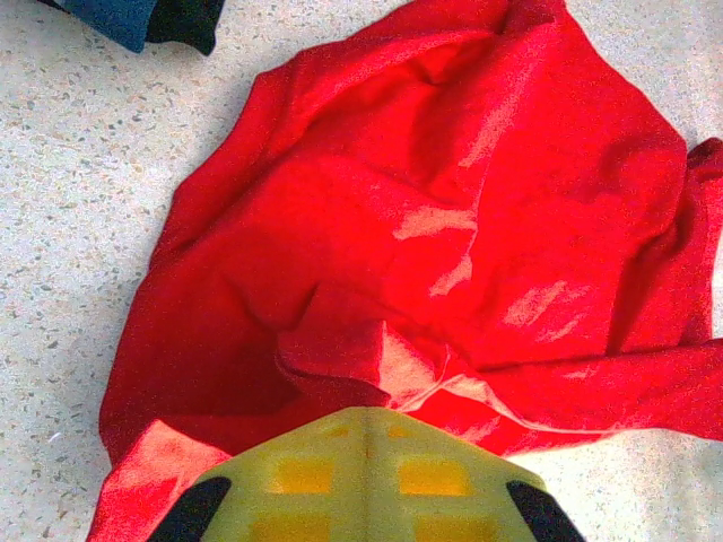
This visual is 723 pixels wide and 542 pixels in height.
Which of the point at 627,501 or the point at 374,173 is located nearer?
the point at 374,173

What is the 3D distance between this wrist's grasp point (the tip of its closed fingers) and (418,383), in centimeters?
14.7

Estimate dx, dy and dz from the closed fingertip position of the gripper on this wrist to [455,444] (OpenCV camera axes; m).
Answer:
(0.015, -0.005, -0.019)

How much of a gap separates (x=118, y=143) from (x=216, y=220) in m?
0.059

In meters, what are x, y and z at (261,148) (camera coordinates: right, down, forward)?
(-0.054, -0.066, 0.237)

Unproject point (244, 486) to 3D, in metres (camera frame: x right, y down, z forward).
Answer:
(-0.017, 0.031, 0.062)

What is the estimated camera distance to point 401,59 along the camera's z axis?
261 millimetres

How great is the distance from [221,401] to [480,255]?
0.651 feet

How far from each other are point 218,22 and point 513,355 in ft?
0.940

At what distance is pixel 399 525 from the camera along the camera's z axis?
0.054 m

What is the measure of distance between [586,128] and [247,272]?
32.6 centimetres

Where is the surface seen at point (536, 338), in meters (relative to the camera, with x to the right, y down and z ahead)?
(0.131, 0.051, 0.330)

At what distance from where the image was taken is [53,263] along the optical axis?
199 mm

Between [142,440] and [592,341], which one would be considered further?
[592,341]

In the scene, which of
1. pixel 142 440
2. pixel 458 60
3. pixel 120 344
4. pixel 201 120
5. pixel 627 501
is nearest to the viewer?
pixel 142 440

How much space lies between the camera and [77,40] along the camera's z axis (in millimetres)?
207

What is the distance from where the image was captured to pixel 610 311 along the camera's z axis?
0.374m

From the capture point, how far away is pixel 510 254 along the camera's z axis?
0.329 meters

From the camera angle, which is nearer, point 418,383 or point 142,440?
point 142,440

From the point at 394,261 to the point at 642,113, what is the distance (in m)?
0.324

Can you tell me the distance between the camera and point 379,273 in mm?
266

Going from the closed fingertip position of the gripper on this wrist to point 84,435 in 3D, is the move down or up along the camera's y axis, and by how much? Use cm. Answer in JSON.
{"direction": "down", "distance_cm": 4.2}

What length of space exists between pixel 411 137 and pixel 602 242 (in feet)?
0.685

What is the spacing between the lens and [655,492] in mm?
412

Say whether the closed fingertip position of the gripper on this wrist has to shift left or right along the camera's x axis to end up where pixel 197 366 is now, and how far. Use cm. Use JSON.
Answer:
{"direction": "left", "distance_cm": 8.5}

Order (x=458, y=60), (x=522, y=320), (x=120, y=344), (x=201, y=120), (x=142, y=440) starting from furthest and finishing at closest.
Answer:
(x=522, y=320) > (x=458, y=60) > (x=201, y=120) > (x=120, y=344) > (x=142, y=440)

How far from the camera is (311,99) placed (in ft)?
0.783
